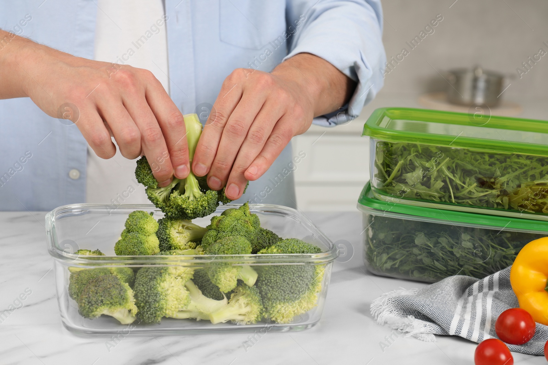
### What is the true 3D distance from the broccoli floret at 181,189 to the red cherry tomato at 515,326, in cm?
around 28.7cm

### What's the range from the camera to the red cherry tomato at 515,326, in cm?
around 54.2cm

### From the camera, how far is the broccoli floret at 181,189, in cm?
around 61.5cm

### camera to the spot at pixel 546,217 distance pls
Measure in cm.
around 60.1cm

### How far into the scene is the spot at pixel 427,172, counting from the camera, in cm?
around 60.8cm

